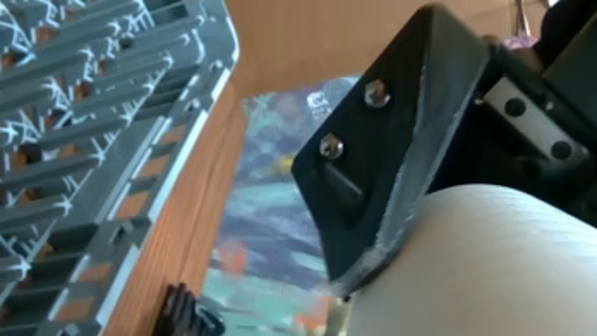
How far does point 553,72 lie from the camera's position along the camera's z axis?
0.162 meters

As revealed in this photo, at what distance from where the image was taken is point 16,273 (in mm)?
306

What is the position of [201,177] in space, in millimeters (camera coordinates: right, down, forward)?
(-121, 13, 719)

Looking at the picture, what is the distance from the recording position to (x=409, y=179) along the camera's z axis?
123mm

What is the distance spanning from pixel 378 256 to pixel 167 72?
587mm

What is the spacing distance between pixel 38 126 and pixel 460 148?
384 mm

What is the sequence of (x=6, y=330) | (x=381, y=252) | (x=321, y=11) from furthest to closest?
(x=321, y=11)
(x=6, y=330)
(x=381, y=252)

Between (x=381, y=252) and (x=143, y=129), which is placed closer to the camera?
(x=381, y=252)

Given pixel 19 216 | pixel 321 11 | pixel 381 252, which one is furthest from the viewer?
pixel 321 11

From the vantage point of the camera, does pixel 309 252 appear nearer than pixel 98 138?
No

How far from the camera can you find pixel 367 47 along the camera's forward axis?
89.6 centimetres

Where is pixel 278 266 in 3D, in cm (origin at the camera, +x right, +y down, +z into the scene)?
(-3.3, 17.6, 98.4)

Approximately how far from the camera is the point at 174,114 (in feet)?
1.841

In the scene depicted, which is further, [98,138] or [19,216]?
[98,138]

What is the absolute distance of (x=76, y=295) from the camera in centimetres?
37.1

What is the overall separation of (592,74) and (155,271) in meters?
0.492

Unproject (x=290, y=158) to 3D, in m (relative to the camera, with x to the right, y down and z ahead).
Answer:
(-0.011, -0.015, 0.991)

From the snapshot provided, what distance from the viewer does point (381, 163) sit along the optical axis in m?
0.134

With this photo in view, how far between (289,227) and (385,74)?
33.79 inches

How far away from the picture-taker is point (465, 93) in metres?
0.136

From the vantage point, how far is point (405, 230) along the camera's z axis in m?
0.120

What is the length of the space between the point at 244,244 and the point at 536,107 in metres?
0.871
